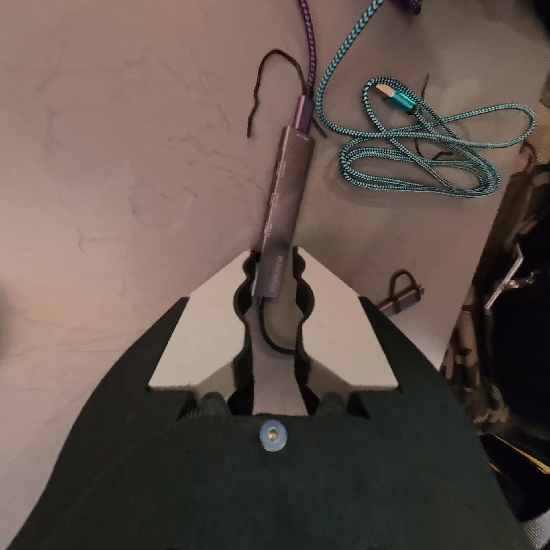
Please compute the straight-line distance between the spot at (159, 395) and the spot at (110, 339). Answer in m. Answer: 0.102 metres.
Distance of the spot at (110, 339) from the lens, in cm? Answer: 13.7 centimetres.
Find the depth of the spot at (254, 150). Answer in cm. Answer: 13.8 centimetres.
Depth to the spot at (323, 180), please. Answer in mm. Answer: 159 millimetres.
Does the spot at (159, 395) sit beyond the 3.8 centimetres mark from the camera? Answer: Yep.
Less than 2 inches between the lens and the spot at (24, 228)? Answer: Nope.
